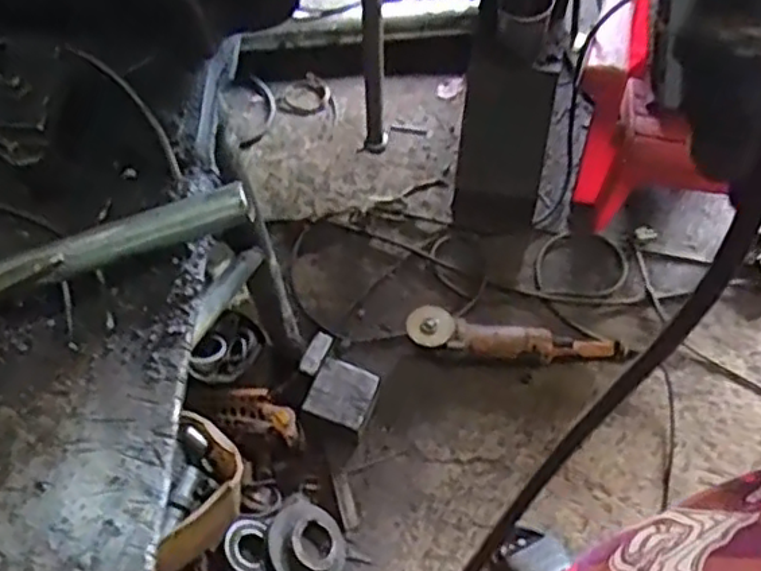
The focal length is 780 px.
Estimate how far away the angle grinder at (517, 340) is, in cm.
137.7
